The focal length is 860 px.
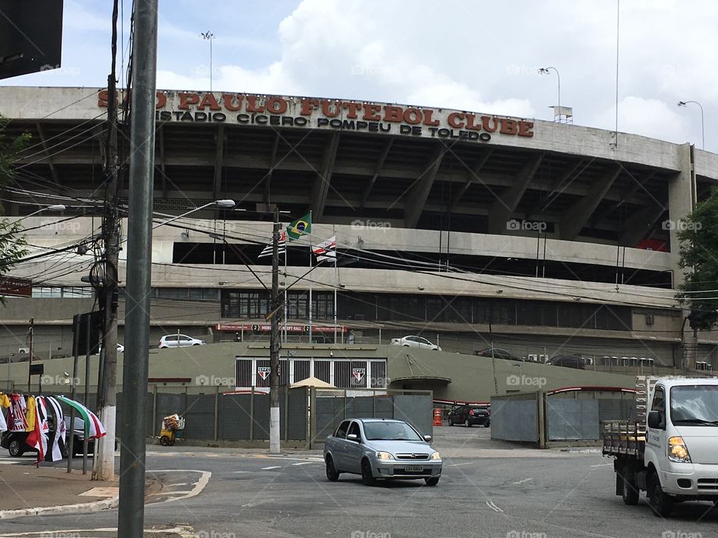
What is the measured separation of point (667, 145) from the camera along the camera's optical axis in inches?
2579

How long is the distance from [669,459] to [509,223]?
56.5 m

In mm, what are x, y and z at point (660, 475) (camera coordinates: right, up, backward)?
(4482, -3076, -12868)

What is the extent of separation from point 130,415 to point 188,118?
167 ft

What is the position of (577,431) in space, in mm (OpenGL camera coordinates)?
(9528, -7074, -37656)

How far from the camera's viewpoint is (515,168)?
64705mm

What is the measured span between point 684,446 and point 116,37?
538 inches

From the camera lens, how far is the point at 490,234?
64.7 meters

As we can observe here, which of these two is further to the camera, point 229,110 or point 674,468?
point 229,110

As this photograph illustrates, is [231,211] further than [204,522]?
Yes

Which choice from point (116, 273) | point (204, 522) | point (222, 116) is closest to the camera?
point (204, 522)

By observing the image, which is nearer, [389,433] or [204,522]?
[204,522]

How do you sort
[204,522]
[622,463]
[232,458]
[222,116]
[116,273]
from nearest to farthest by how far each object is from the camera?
[204,522] < [622,463] < [116,273] < [232,458] < [222,116]

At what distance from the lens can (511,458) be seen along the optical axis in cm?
3092

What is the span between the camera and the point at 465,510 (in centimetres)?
1410

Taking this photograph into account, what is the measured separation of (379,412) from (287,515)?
2385cm

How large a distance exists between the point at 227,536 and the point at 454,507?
4989 millimetres

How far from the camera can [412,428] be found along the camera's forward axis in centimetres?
2089

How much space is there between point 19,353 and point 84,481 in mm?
40504

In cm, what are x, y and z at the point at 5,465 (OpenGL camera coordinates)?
(-959, -534, -2341)

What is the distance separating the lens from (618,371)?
60.0 m

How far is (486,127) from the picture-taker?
58.5 meters

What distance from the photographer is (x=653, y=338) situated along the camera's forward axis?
65.9 metres
